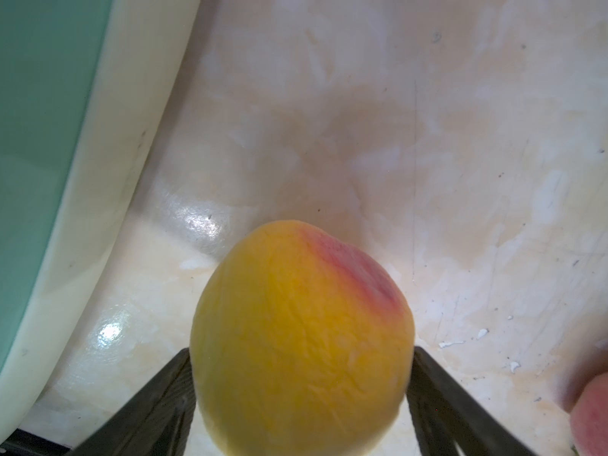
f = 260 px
Prompt: What's the distance from my viewpoint to the spot at 488,330 in metres?
Response: 0.149 meters

Prompt: depth of the spot at 595,371
Measure in metres.
Response: 0.165 meters

Prompt: How far away does the spot at 580,361 sit from the point where this was shot in metres?
Response: 0.161 meters

